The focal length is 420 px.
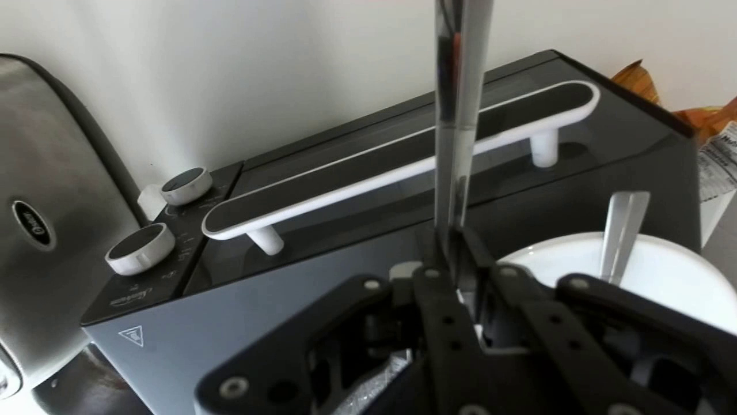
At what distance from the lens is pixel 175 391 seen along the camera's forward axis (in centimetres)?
27.1

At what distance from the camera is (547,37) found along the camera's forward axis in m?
0.357

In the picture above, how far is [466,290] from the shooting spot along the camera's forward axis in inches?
5.94

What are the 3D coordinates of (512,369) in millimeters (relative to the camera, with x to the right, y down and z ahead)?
(30, 34, 91)

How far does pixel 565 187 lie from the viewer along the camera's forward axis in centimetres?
20.8

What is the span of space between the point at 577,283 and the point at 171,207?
332 millimetres

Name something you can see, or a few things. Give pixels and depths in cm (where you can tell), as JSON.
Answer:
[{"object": "fork", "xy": [460, 109]}, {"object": "spoon", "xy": [620, 240], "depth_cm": 19.3}]

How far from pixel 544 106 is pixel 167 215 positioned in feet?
0.970

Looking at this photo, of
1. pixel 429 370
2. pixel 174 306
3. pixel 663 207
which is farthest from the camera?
pixel 174 306

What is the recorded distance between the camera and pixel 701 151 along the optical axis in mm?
329

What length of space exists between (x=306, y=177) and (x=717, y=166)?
320 millimetres

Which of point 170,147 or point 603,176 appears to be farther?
point 170,147

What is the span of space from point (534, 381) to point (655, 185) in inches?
6.50

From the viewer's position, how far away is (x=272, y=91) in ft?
1.297

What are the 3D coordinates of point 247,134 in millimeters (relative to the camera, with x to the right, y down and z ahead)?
(-122, -74, 414)

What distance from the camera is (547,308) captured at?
0.103 m

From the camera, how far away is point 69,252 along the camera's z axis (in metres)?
0.352

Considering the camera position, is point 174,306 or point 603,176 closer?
point 603,176
